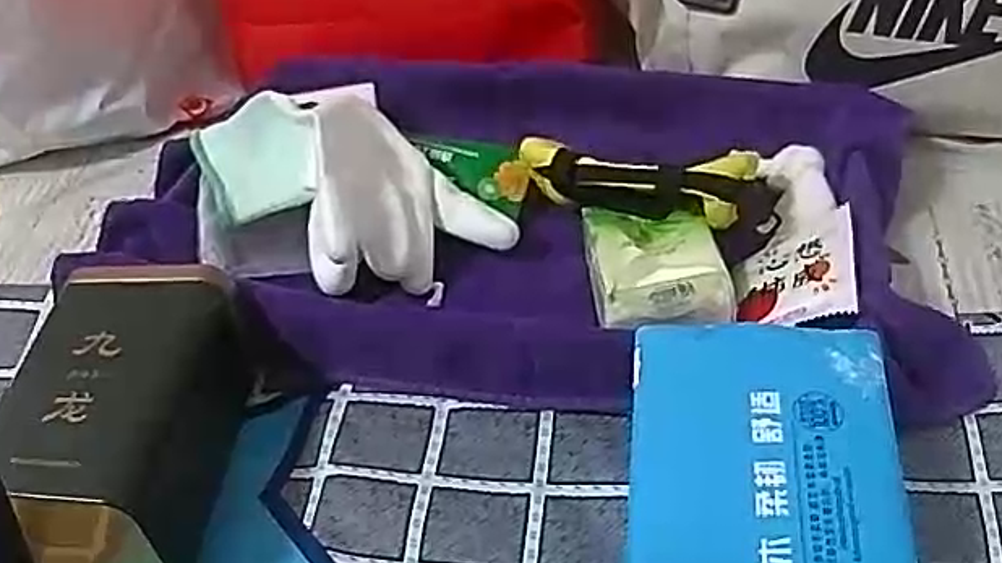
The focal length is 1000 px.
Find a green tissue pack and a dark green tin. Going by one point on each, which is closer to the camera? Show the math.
Green tissue pack: at (654, 266), depth ≈ 41.4 cm
Dark green tin: at (119, 437), depth ≈ 31.7 cm
Comparison: 31.7 < 41.4
Closer to the camera: dark green tin
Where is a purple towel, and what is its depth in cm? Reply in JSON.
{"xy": [565, 339], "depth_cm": 37.8}
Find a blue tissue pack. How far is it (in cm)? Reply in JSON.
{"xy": [775, 550], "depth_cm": 27.6}
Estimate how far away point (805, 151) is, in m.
0.48
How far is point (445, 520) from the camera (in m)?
0.36
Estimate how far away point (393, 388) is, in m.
0.41
